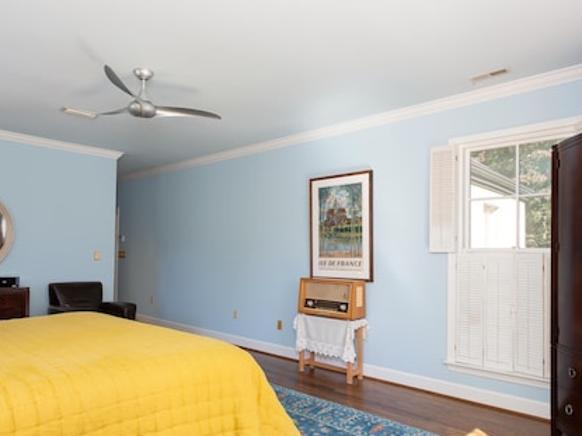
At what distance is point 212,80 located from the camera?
353cm

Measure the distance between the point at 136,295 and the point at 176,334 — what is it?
517cm

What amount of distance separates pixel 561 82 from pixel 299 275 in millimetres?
2952

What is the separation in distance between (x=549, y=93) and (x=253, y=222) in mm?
3304

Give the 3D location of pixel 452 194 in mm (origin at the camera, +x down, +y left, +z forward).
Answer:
(-193, -1364, 3915)

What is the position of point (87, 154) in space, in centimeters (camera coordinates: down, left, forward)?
(-78, 255, 555)

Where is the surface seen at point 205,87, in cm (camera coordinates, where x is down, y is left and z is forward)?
(-105, 70, 367)

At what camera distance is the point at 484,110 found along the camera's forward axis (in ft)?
12.6

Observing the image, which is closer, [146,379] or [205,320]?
[146,379]

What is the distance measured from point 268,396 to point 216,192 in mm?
4165

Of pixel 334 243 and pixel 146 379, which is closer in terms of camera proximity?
pixel 146 379

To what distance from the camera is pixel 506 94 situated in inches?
146

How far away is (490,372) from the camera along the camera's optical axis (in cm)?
359

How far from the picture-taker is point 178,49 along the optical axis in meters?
3.00

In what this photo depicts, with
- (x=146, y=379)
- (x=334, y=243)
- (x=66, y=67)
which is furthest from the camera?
(x=334, y=243)

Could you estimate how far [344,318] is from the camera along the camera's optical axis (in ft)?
13.9

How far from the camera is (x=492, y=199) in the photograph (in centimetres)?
375

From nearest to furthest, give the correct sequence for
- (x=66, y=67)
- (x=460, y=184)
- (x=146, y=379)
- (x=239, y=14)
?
(x=146, y=379), (x=239, y=14), (x=66, y=67), (x=460, y=184)

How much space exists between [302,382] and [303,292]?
0.91 m

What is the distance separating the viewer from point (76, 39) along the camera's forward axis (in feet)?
9.32

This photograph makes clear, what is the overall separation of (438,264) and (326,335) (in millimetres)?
1268

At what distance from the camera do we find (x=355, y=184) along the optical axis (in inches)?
181
